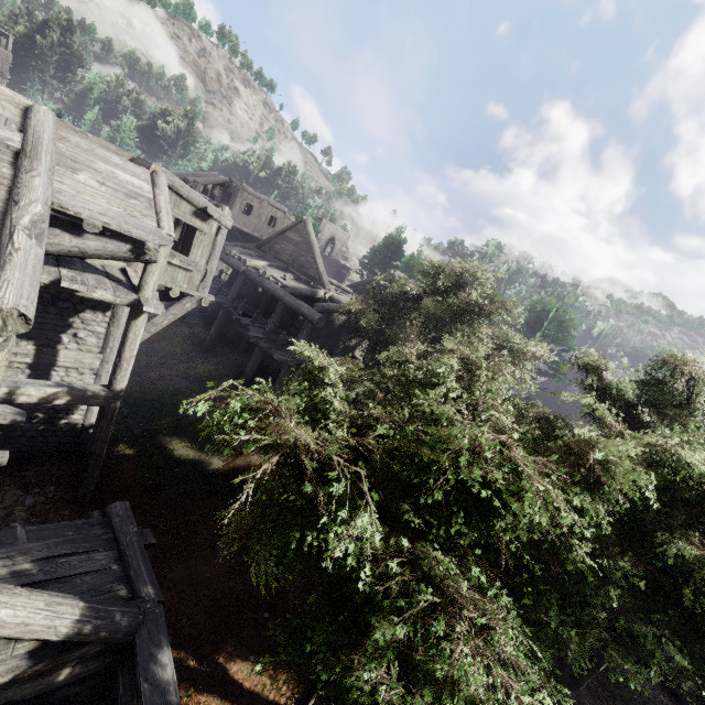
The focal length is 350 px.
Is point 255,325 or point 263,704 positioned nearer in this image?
point 263,704

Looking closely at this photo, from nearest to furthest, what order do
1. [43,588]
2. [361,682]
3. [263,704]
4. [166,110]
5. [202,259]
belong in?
[361,682] < [43,588] < [263,704] < [202,259] < [166,110]

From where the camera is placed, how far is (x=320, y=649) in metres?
4.90

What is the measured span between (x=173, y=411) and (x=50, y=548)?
29.9ft

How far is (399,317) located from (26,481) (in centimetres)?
1273

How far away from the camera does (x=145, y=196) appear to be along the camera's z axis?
884 cm

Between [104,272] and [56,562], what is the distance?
22.7 ft

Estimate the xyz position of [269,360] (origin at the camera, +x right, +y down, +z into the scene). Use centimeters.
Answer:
(-475, 47, 2012)

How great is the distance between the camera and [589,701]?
8.93 m

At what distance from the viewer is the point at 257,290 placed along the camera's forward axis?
22141mm

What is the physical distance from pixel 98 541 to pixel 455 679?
5.96 meters

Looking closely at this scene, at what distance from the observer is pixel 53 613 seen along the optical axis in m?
4.02

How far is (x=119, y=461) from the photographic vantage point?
38.2 feet

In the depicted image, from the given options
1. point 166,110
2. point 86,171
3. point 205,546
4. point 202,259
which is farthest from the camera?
point 166,110

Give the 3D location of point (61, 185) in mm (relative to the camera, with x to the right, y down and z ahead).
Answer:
(-5983, -3427, 7238)

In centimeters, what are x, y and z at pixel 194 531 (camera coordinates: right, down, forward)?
(-459, 520, 1024)

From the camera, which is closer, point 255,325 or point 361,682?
point 361,682

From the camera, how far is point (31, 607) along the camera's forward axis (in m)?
3.86

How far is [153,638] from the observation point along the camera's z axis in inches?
187

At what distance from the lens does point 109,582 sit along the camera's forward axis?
5395 mm

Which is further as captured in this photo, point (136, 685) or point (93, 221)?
point (93, 221)

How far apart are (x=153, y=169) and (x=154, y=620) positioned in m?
10.4

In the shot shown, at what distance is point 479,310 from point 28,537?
40.7 ft
